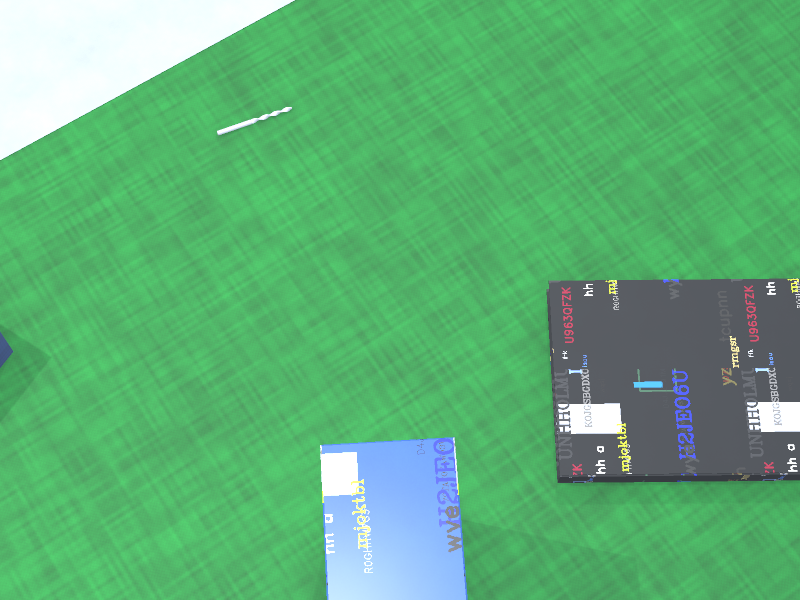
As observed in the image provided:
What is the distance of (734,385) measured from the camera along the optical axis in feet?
2.98

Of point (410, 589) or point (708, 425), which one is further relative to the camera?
point (708, 425)

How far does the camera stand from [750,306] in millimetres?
930

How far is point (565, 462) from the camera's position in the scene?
0.89 meters

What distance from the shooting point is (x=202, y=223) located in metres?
0.96

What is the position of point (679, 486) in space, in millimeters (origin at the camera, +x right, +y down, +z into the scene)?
(172, 115, 898)

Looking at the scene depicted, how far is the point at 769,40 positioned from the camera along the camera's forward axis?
40.32 inches

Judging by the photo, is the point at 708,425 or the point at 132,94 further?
the point at 132,94

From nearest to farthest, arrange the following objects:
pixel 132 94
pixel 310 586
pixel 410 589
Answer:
pixel 410 589 < pixel 310 586 < pixel 132 94

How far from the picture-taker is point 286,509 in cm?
89.0

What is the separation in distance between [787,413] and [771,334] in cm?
5.3

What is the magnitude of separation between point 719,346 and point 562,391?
0.10 metres

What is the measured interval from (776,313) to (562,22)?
10.20 inches

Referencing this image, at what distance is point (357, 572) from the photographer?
0.72 m

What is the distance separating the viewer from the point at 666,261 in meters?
0.96

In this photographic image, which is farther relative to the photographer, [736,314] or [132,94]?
[132,94]

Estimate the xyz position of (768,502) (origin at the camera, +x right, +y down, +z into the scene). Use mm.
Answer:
(226, 124, 895)

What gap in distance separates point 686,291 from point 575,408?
0.356 ft

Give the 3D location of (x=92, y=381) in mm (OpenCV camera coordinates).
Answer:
(-194, 51, 921)

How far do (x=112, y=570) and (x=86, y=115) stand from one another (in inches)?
12.38

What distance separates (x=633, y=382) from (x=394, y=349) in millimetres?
152

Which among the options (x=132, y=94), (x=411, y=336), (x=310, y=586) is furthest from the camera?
(x=132, y=94)

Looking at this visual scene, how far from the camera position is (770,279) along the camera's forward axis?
0.94m
